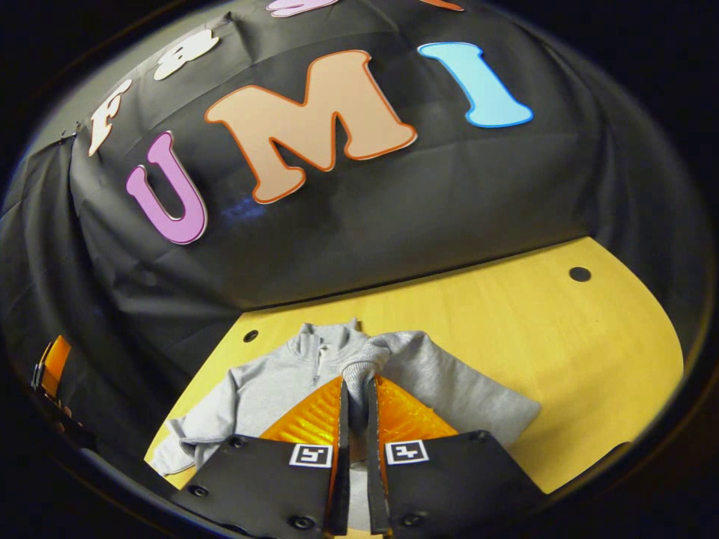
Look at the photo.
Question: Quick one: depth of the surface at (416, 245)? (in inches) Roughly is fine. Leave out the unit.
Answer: 21

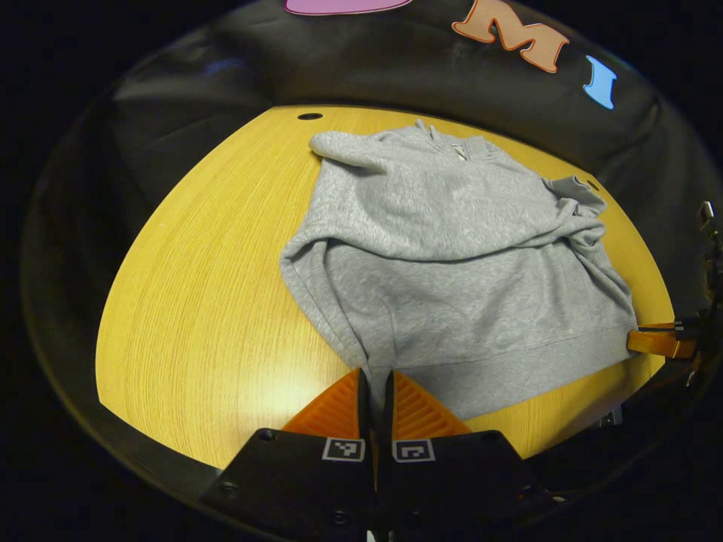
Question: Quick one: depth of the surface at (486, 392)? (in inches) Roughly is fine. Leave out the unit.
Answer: 5

